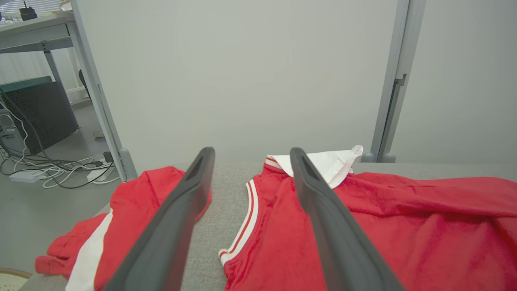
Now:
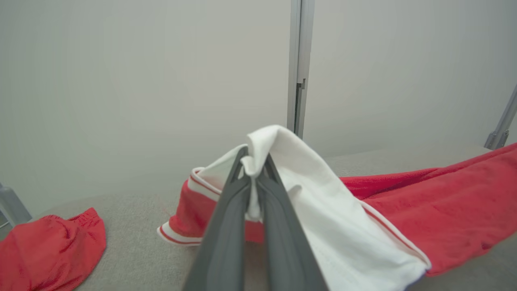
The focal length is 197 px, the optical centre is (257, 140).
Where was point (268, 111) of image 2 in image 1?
[356, 106]
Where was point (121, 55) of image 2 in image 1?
[226, 46]
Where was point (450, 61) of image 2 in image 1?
out of view
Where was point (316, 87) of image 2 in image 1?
[417, 84]
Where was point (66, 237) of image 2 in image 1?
hidden
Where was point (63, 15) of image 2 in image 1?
[186, 11]
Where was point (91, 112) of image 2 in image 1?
[196, 94]
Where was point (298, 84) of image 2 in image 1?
[396, 79]
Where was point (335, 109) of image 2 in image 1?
[438, 111]
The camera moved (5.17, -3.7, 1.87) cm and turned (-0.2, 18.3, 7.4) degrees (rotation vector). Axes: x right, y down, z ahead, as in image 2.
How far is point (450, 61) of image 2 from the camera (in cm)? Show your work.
Same point in image 1: out of view, so can't triangulate
Depth ≈ 72.2 cm
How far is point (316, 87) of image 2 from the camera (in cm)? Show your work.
Same point in image 1: (417, 84)
Lens distortion: too large to triangulate
Depth ≈ 67.1 cm
